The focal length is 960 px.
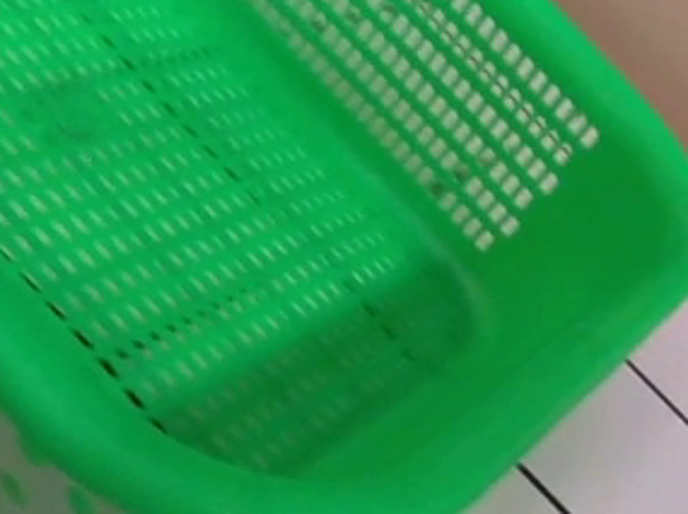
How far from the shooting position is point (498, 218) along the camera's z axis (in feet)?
1.260

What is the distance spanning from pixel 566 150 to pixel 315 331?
11.8 cm

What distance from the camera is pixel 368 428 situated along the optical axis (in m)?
0.322

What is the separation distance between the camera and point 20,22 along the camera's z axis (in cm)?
37.6

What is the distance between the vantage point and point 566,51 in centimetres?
35.9

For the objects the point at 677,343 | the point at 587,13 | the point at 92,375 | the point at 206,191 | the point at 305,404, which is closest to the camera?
the point at 92,375

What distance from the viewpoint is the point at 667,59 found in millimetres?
614

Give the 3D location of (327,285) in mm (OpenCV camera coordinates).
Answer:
(-5, 11, 356)

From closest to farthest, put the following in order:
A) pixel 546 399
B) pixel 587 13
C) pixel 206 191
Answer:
pixel 546 399
pixel 206 191
pixel 587 13

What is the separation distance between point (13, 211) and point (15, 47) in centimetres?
7.7

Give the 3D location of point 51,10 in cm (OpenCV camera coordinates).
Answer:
(-10.5, -8.9, 38.8)

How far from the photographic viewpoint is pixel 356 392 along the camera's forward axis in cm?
33.1

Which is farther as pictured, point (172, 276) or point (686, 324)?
point (686, 324)

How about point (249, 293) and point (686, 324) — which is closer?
point (249, 293)

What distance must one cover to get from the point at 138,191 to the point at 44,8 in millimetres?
89

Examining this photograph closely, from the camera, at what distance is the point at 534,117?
0.369m

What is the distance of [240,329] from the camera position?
0.325 metres

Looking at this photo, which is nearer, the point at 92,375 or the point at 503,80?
the point at 92,375

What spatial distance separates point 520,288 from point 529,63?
0.086 metres

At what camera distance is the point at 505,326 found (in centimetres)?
37.6

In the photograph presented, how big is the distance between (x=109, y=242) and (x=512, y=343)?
0.151 meters

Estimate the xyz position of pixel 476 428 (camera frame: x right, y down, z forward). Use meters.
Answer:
(0.030, 0.038, 0.211)

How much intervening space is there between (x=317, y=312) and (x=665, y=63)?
37.7 cm
